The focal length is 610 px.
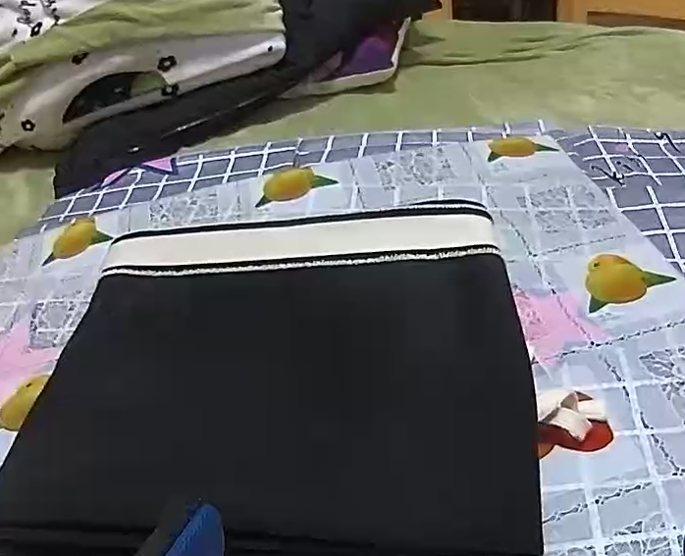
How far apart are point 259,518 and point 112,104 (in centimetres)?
69.2

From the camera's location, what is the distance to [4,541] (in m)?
0.30

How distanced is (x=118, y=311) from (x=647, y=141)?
0.62 metres

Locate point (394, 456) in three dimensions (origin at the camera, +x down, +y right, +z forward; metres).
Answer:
(0.096, 0.027, 0.317)

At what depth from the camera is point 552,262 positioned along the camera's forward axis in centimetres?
49.5

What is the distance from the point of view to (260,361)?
0.38 meters

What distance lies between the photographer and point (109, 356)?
1.366ft

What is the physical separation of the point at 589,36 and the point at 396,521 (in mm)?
1013

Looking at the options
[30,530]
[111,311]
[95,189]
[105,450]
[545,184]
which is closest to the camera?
[30,530]

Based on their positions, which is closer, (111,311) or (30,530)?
(30,530)

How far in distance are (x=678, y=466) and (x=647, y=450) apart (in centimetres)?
2.3

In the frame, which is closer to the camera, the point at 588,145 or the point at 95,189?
the point at 588,145

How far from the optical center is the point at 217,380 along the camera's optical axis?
378 millimetres

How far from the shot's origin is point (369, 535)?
285mm

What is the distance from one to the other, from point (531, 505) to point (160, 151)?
0.69 meters

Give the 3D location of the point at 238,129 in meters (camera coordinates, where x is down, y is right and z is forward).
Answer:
(-0.209, -0.151, 0.835)

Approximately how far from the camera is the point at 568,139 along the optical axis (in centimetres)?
67.5

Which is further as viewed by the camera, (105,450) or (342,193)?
(342,193)

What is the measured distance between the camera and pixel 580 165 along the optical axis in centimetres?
62.5

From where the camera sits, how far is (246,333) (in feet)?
1.32

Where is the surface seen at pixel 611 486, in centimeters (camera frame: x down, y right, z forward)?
(12.1, 15.4, 31.1)

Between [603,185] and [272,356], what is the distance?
1.334 ft

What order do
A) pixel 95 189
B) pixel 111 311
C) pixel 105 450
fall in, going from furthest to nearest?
1. pixel 95 189
2. pixel 111 311
3. pixel 105 450
